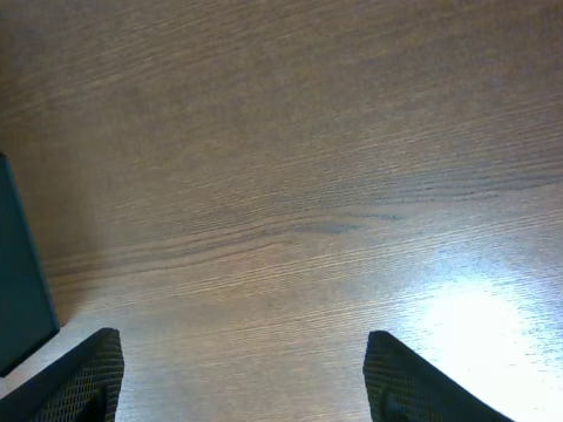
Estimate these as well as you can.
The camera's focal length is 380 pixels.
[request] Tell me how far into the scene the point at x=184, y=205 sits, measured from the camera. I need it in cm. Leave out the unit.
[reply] 33.9
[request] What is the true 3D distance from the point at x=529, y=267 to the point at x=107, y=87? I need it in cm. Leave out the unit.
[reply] 39.4
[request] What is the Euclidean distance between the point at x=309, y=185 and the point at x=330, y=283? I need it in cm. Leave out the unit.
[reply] 9.0
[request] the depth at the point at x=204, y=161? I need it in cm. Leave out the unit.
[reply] 33.1
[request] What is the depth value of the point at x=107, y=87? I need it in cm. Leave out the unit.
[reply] 32.1
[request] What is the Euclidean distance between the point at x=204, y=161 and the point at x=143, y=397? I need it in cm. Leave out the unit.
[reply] 25.1
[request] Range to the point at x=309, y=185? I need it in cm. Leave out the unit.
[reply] 33.2
